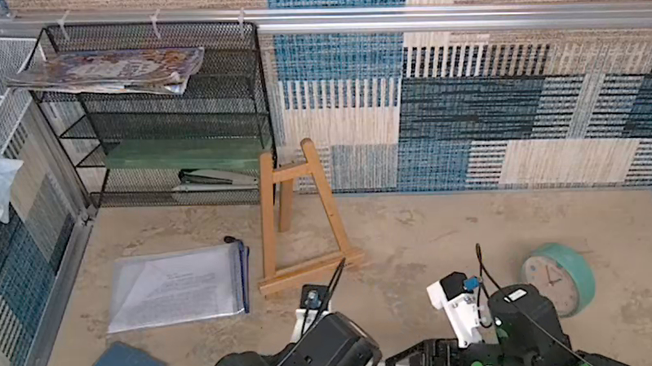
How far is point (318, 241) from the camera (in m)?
1.16
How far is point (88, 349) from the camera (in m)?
1.02
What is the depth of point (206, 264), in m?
1.12
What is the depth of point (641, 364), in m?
0.99
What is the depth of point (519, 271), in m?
1.05
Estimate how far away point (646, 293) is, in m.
1.07
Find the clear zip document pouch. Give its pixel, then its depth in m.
(152, 291), 1.081 m
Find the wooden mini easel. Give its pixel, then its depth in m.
(303, 236), 1.169 m
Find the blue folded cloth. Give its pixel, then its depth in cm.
(119, 364), 98.1 cm
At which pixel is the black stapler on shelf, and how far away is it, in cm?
(189, 174), 112.1 cm
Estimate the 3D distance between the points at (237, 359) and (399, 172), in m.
0.75
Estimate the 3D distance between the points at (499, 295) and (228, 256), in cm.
59.1
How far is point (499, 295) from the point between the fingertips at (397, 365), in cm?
19.1
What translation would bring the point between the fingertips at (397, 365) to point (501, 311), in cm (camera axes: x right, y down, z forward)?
9.9, -8.5, -15.4
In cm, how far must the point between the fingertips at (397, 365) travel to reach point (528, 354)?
20.9
